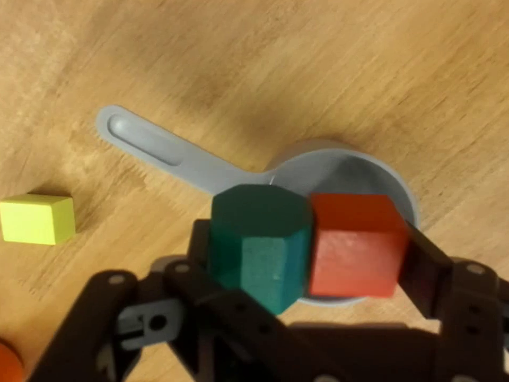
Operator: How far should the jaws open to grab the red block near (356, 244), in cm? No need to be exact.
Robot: 3 centimeters
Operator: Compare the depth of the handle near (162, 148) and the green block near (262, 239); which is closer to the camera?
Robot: The green block
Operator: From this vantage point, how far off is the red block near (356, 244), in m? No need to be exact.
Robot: 0.14 meters
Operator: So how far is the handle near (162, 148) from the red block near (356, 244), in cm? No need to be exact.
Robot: 10 centimeters
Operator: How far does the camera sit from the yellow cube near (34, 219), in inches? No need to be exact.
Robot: 9 inches
